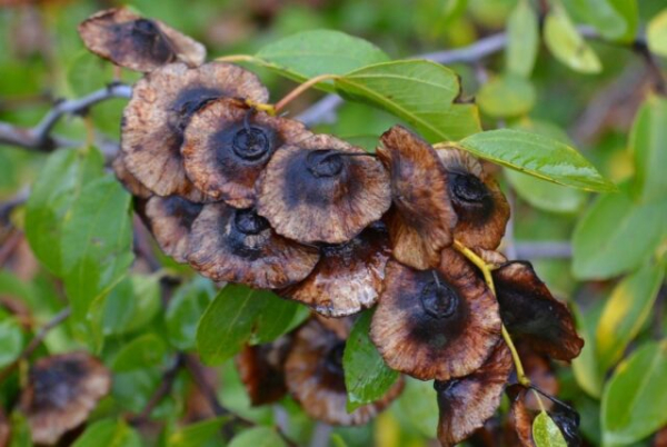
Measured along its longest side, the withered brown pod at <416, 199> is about 1.0 inches.
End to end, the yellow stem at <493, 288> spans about 1.2 inches.
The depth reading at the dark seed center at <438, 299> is 10.9 inches.
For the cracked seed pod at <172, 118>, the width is 1.1 inches.
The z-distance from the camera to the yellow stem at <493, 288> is 11.0 inches.
